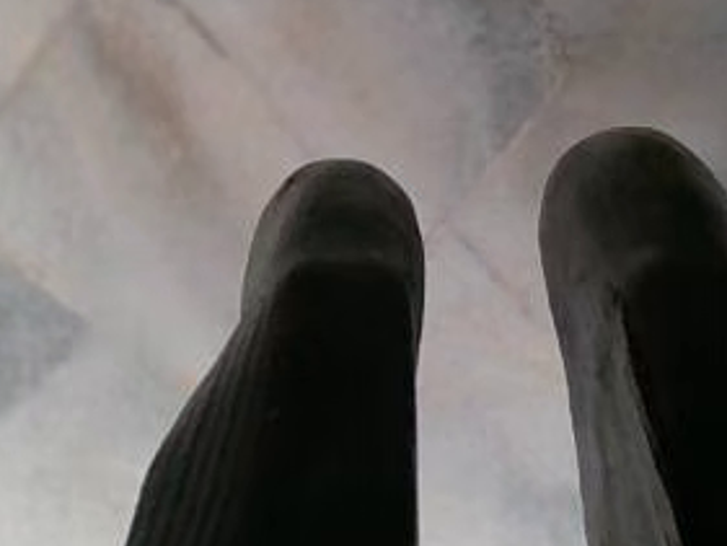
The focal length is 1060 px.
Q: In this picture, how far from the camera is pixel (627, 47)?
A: Its depth is about 24.7 in.
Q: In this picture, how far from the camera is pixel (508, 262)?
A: Its depth is about 26.1 in.
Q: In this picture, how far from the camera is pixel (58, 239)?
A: Its depth is about 28.3 in.
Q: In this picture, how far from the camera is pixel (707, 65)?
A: Its depth is about 24.4 in.
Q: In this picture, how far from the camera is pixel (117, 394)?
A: Its depth is about 28.6 in.
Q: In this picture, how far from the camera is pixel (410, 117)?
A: Its depth is about 26.0 in.
